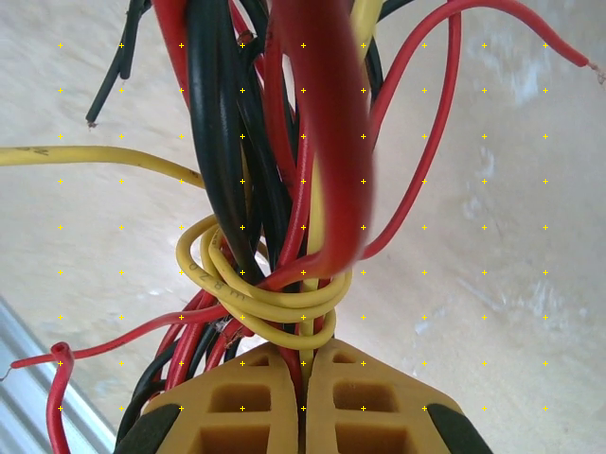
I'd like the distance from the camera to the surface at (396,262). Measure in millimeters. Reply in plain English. The surface at (396,262) appears at a camera distance of 195 mm.
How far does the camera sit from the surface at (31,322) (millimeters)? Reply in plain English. Measured from the camera, the surface at (31,322) is 246 mm away.
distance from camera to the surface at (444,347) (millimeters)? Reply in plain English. The photo places the surface at (444,347) at a depth of 190 mm.
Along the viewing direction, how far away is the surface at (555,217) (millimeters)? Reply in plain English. The range from the camera to the surface at (555,217) is 179 mm.
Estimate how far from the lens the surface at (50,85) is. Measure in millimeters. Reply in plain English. Looking through the camera, the surface at (50,85) is about 243 mm away.
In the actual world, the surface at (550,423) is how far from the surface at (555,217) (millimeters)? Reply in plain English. The distance from the surface at (550,423) to the surface at (555,217) is 100 mm.
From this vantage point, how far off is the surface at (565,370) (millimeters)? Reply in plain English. Relative to the camera, the surface at (565,370) sits at a depth of 178 mm.
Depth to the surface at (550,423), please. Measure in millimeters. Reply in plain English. Measured from the camera, the surface at (550,423) is 179 mm away.
